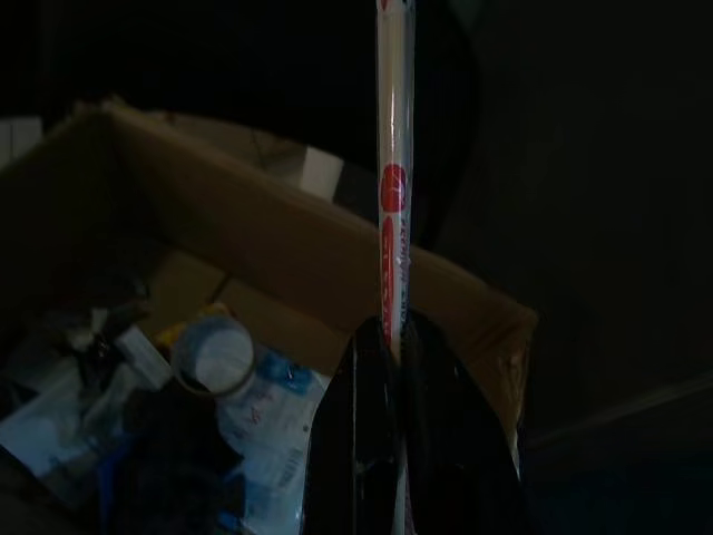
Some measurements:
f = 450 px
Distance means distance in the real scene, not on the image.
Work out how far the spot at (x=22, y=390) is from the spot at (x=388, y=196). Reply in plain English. approx 38.1 centimetres
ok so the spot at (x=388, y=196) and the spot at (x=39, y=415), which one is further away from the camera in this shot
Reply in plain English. Probably the spot at (x=39, y=415).
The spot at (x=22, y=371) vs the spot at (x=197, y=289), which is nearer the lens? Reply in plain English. It's the spot at (x=22, y=371).
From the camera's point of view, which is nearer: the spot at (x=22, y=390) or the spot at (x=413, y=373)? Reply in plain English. The spot at (x=413, y=373), I think.
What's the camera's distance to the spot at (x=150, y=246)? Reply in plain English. Maybe 45.1 centimetres.
